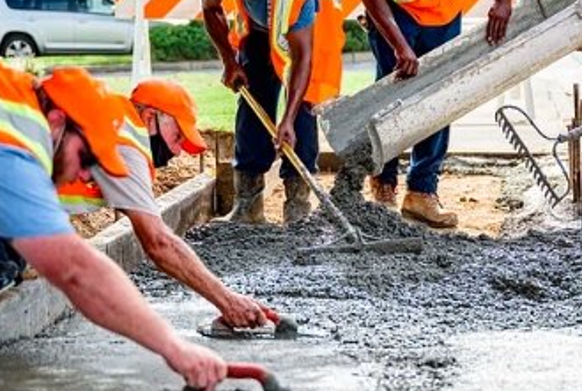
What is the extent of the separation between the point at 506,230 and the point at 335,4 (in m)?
1.46

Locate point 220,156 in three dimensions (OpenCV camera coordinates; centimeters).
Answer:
(-41, -22, 961)

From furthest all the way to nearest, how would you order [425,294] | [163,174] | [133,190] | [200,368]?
[163,174] → [425,294] → [133,190] → [200,368]

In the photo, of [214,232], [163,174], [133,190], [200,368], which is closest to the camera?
[200,368]

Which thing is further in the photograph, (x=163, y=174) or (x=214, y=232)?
(x=163, y=174)

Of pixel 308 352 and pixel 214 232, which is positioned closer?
pixel 308 352

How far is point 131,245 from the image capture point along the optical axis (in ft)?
23.4

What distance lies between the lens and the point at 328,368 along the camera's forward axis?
196 inches

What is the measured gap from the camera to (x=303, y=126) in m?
8.57

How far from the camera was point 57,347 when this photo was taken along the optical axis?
5.37 meters

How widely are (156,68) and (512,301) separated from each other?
1949 centimetres

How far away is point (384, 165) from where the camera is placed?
8.62m

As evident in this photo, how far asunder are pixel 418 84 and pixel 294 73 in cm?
96

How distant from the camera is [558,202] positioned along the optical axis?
28.2ft

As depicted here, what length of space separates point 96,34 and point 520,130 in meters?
16.1

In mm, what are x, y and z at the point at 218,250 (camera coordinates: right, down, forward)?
(-321, 243, 7432)

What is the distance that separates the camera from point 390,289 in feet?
21.4

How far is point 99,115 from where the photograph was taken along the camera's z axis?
13.8 feet

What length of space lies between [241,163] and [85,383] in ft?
13.1

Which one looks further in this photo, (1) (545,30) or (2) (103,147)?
(1) (545,30)

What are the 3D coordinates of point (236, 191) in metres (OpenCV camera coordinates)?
(-0.29, -0.02, 8.70)

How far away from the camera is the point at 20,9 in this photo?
2870cm

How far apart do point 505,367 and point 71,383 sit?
129 cm
